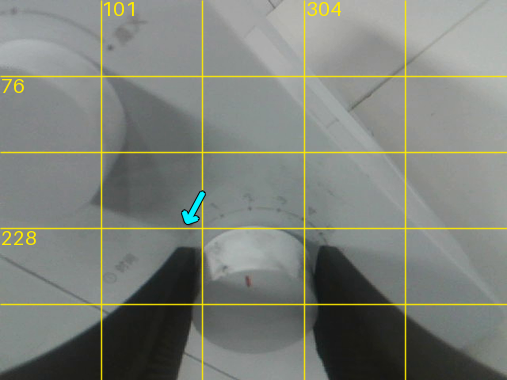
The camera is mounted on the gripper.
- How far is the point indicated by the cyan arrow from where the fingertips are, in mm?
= 27
